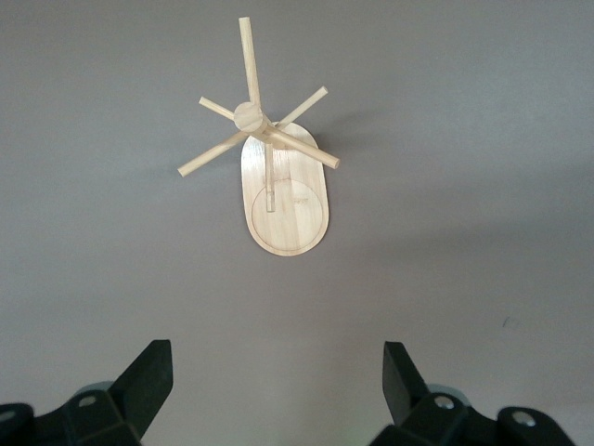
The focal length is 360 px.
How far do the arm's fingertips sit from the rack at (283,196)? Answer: around 17.3 inches
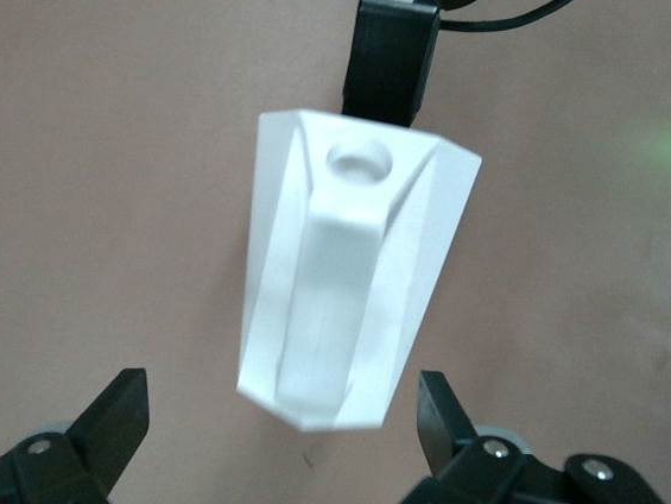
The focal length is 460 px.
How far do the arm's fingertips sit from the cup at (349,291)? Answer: around 2.0 inches
